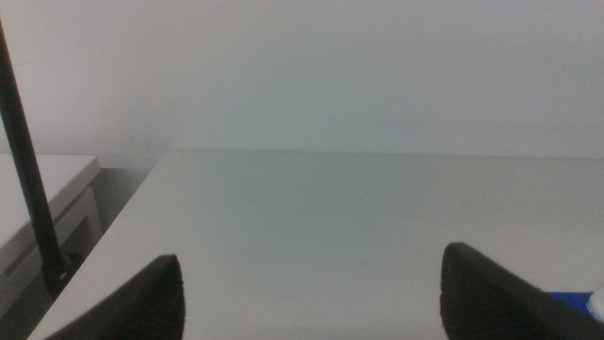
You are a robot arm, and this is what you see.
* **the thin black rod located at <34, 189> separation from fingertips:** 42.4 cm
